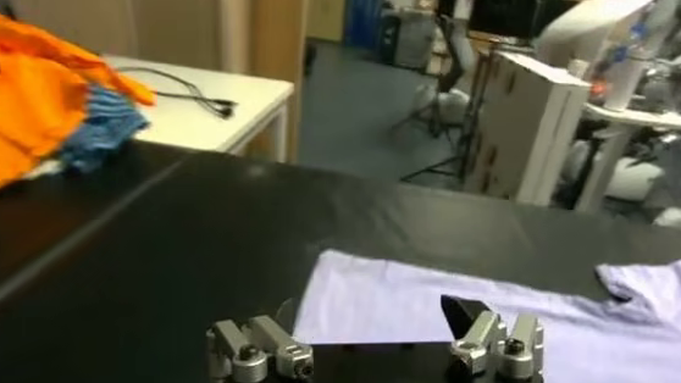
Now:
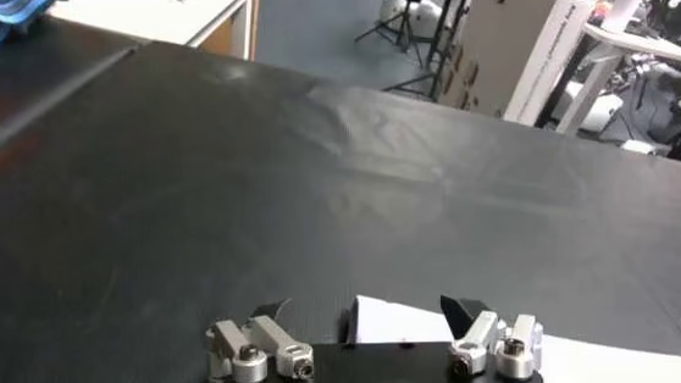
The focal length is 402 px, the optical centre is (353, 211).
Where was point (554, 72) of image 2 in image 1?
[561, 151]
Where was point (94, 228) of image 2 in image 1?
[147, 284]
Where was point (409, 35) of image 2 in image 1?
[440, 123]
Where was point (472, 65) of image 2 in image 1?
[491, 148]
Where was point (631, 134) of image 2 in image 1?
[677, 202]
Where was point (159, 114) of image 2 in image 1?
[199, 205]
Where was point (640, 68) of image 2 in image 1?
[664, 139]
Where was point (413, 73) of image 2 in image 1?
[444, 156]
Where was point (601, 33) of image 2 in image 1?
[603, 112]
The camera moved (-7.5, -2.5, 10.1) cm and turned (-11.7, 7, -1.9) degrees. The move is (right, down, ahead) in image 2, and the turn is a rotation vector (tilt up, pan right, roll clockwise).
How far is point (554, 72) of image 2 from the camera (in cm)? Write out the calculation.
In image 1: (561, 151)
Lens distortion: small
Without the rotation = (561, 151) rotated by (11.7, -7, 1.9) degrees = (514, 75)
Disparity in x = 514 − 554 = -40 px
Pixels from centre = 514 − 353 = 161 px
Depth = (focal length × move right − pixels from centre × move ahead) ÷ disparity = (402 × (-7.5) − 161 × 10.1) ÷ (-40) = (-3015 − 1626.1) ÷ (-40) = -4641.1 ÷ (-40) = 116.0 cm
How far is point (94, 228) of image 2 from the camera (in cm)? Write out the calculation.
In image 1: (147, 284)
Lens distortion: small
Without the rotation = (147, 284) rotated by (11.7, -7, 1.9) degrees = (83, 195)
Disparity in y = 195 − 228 = -33 px
Pixels from centre = 195 − 211 = -16 px
Depth = (focal length × move down − pixels from centre × move ahead) ÷ disparity = (402 × (-2.5) − (-16) × 10.1) ÷ (-33) = (-1005 − (-161.6)) ÷ (-33) = -843.4 ÷ (-33) = 25.6 cm
